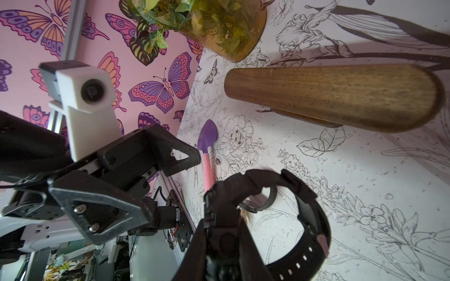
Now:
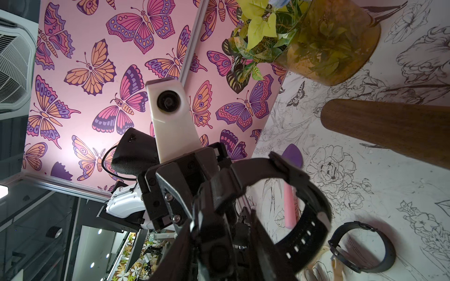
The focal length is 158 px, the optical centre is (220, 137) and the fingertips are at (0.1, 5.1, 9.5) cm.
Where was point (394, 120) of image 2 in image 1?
[268, 81]
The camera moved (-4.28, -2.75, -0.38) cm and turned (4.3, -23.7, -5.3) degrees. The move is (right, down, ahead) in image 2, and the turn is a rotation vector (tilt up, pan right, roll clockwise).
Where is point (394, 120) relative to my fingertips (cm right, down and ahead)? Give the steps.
Same point in image 1: (268, 81)
Lens distortion: small
Corrected for the turn = (268, 81) rotated by (-4.3, 23.7, 5.3) degrees = (359, 91)
Parallax in x = 359 − 394 = -35 px
Pixels from centre = 359 − 220 = 139 px
Depth = (focal length × move right − pixels from centre × move ahead) / parallax = (158 × (-4.28) − 139 × (-0.38)) / (-35) = (-676.24 − (-52.82)) / (-35) = -623.42 / (-35) = 17.8 cm
Right of the camera ≈ 19.5 cm
Down from the camera ≈ -1.8 cm
From the fingertips = (right, down, depth) − fingertips = (19.5, -1.8, 17.8) − (0.1, 5.1, 9.5) = (19.4, -6.9, 8.3) cm
Would closing now pinch that exact spot? no
